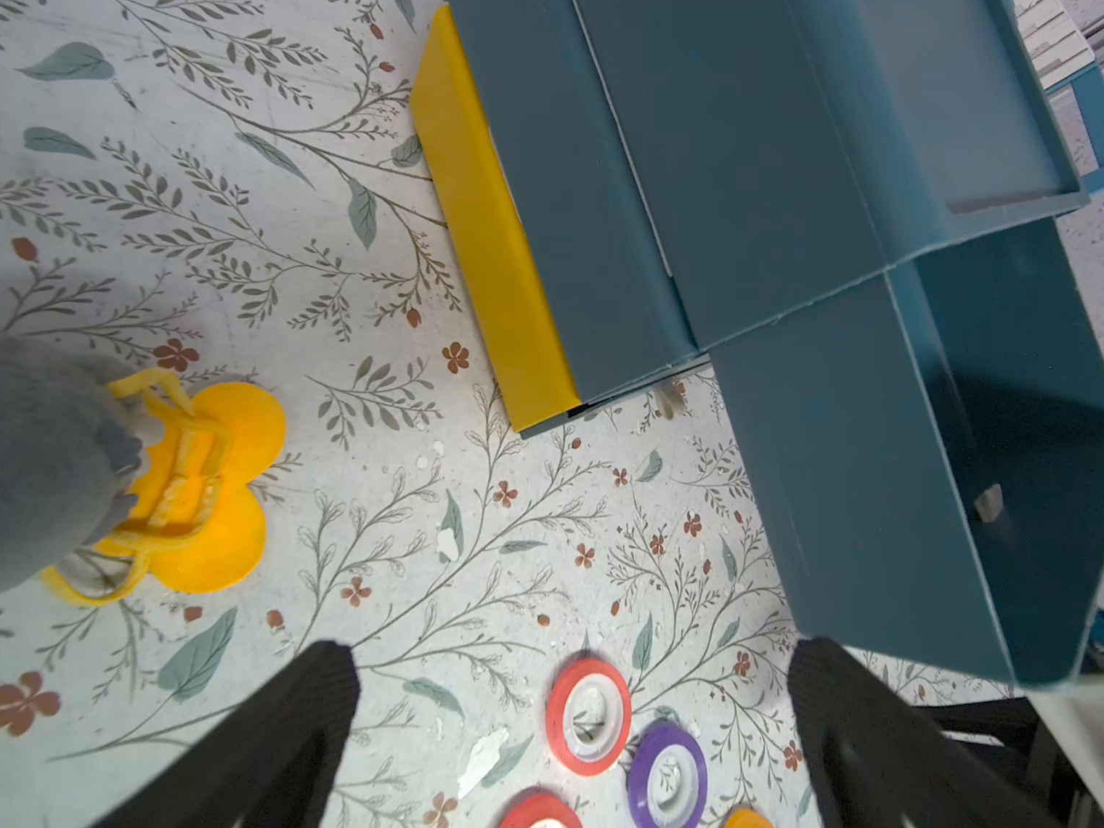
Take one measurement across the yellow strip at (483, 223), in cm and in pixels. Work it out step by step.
True span ≈ 19.5 cm
Edge pixels: (425, 49), (548, 418)
Span in pixels = √((548 - 425)² + (418 - 49)²) = 389 px
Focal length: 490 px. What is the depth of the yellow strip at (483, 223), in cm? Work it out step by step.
Distance = focal length × true span / span in pixels = 490 × 19.5 / 389 = 24.6 cm
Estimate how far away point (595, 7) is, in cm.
16.6
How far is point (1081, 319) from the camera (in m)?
0.221
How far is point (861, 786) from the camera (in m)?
0.074
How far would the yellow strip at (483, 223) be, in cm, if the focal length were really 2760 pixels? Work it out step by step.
Distance = focal length × true span / span in pixels = 2760 × 19.5 / 389 = 138.4 cm
